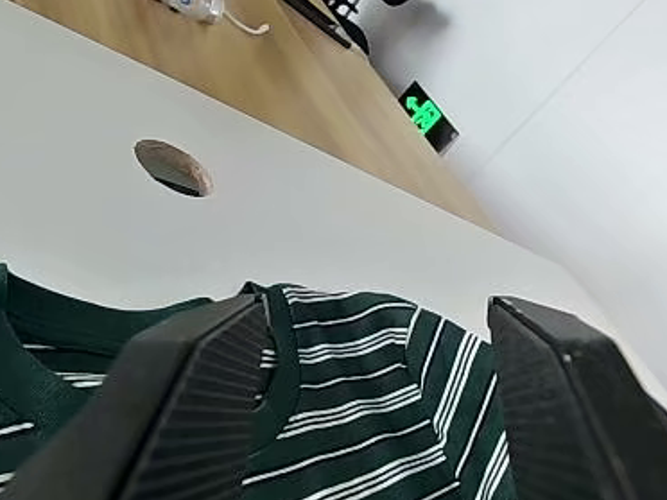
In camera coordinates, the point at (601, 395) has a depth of 6.1 centimeters.
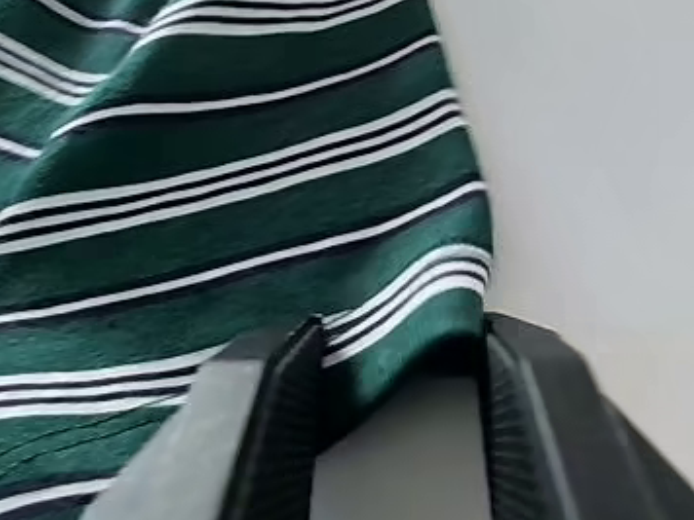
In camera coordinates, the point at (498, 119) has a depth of 12.5 centimeters.
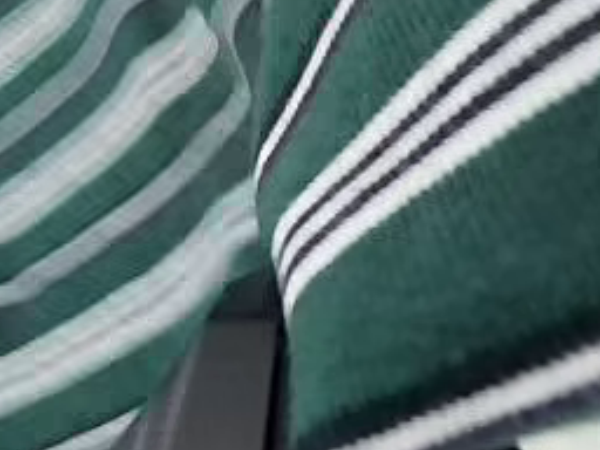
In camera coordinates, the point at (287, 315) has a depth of 6.9 centimeters.
